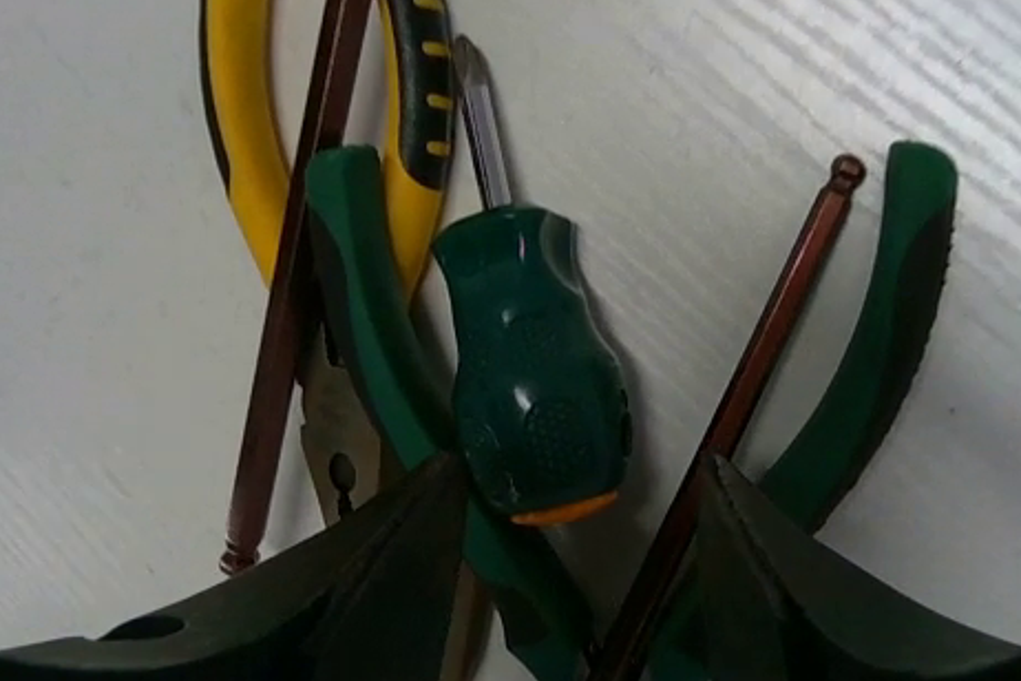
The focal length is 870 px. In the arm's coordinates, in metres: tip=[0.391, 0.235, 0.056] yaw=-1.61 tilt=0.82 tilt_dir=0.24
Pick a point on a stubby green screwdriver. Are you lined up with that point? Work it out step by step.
Stubby green screwdriver: at (538, 363)
Spot straight below the gripper: (581, 470)
Offset right in the picture ≈ -0.009 m
Offset up in the picture ≈ 0.019 m
Picture right, in the arm's axes = (cos(yaw), sin(yaw)) = (cos(-1.61), sin(-1.61)) = (-0.039, -0.999)
Picture up, in the arm's axes = (-sin(yaw), cos(yaw)) = (0.999, -0.039)
Move = offset right × picture right + offset up × picture up = -0.009 × (-0.039, -0.999) + 0.019 × (0.999, -0.039) = (0.019, 0.008) m
Goal = tip + move = (0.391, 0.235) + (0.019, 0.008) = (0.410, 0.243) m
Distance to move = √(0.019² + 0.008²) = 0.021 m
Lined up (within 0.02 m)? 0.021 ≥ 0.02, so no
